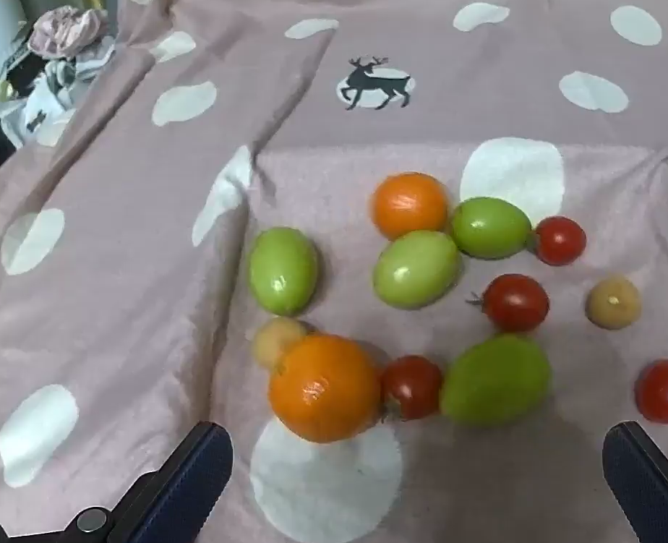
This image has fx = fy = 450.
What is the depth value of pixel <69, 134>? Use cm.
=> ~38.5 cm
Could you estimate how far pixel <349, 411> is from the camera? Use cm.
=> ~16.7 cm
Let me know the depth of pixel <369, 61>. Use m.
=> ~0.402 m
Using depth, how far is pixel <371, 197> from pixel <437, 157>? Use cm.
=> ~5.3 cm
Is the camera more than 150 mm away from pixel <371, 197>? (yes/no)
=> yes
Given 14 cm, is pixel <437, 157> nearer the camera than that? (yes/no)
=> no
